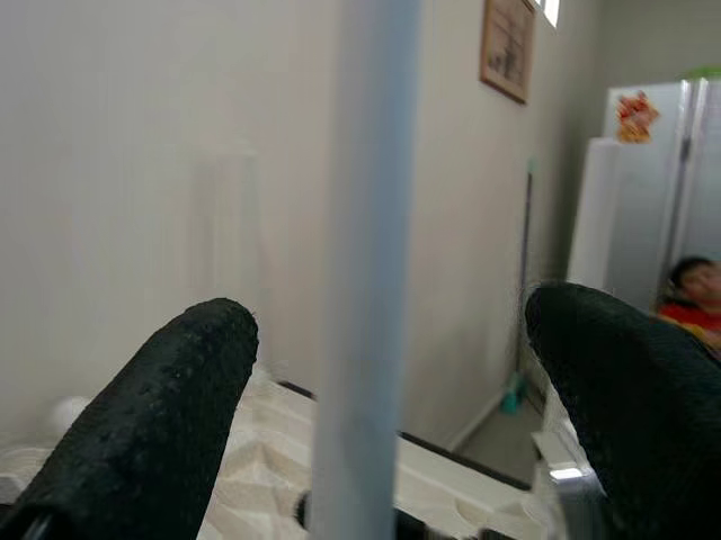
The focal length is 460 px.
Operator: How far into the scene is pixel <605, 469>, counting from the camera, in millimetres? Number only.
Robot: 72
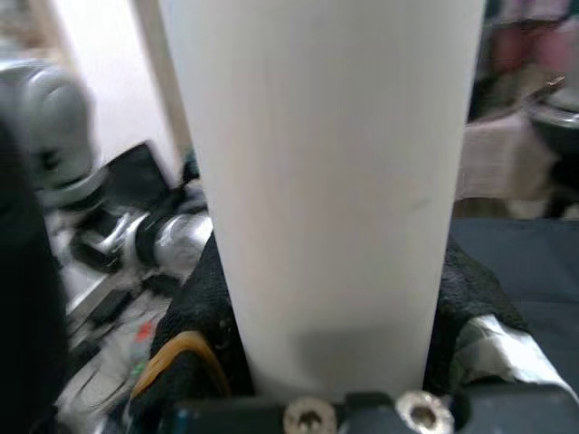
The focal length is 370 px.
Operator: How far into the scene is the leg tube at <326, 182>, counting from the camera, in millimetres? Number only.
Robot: 51
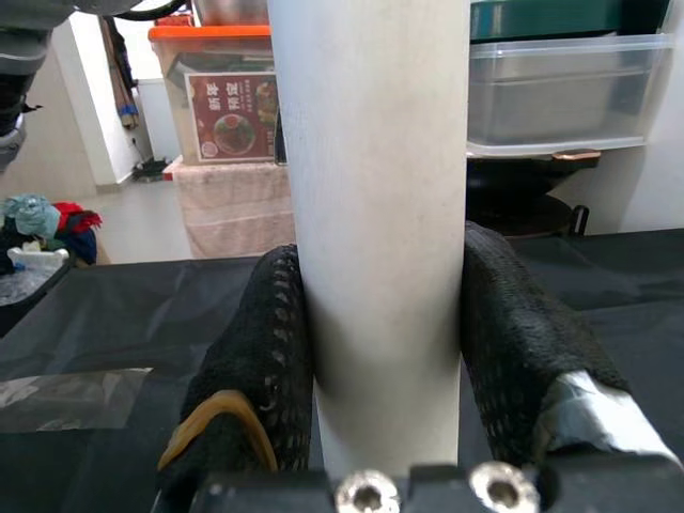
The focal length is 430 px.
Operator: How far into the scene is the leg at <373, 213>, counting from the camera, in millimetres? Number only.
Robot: 68
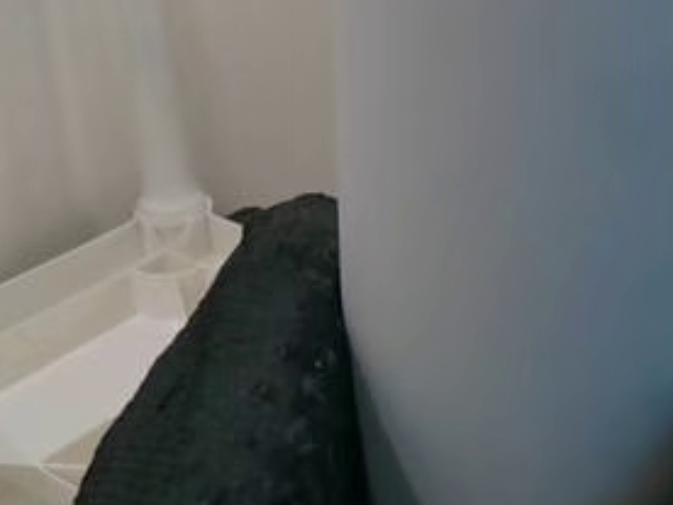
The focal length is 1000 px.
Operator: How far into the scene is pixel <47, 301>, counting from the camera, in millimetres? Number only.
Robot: 691
